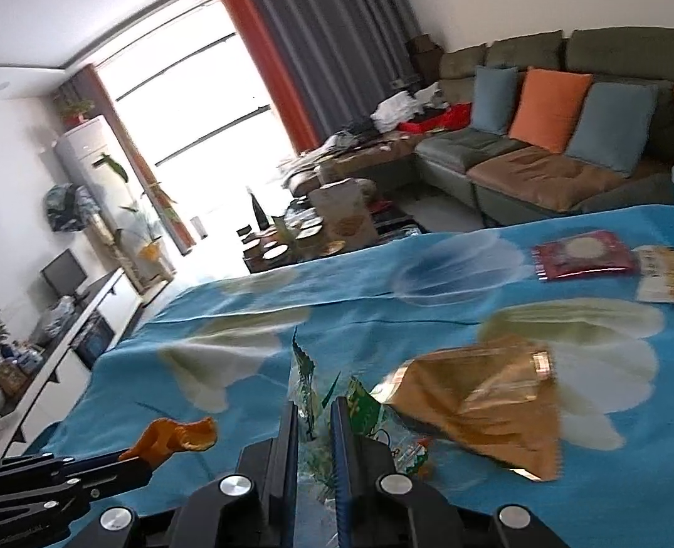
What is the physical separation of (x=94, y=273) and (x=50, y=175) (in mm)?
1061

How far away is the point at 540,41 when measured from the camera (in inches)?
63.06

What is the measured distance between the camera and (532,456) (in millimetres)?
152

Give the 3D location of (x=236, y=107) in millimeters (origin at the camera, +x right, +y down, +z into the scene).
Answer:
(-1052, -1839, 3820)

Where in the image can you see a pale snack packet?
(669, 276)

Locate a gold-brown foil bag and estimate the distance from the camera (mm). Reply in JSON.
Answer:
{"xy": [484, 411], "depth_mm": 176}

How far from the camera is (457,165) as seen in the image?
5.727ft

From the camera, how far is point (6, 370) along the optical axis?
150.6 cm

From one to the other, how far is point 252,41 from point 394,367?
3.873m

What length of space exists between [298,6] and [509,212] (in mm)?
3118

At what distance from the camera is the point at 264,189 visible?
4.271 m

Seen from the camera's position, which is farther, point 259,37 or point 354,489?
point 259,37

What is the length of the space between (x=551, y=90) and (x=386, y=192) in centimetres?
128.5

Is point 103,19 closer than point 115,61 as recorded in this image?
Yes

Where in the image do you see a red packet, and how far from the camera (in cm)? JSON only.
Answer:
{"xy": [584, 254], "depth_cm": 26.2}

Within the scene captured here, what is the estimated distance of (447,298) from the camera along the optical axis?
0.288 meters

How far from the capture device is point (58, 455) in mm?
287

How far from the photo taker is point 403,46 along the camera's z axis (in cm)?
342.1

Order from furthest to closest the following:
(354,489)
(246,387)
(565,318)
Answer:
(246,387), (565,318), (354,489)

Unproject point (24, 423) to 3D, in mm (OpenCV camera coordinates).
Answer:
(-1529, 690, 1314)
